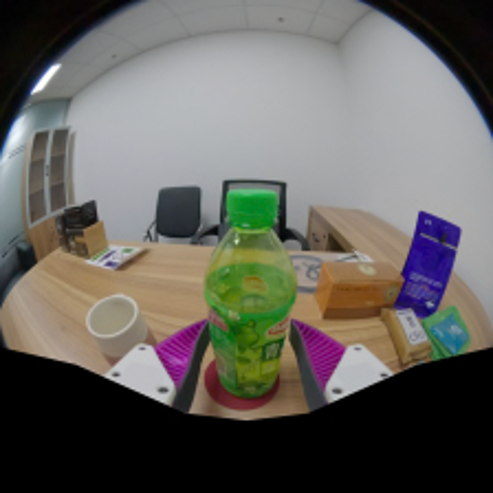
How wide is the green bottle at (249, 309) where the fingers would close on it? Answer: 5.2 cm
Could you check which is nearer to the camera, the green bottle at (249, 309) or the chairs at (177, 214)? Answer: The green bottle
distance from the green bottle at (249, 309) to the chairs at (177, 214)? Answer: 136.0 cm
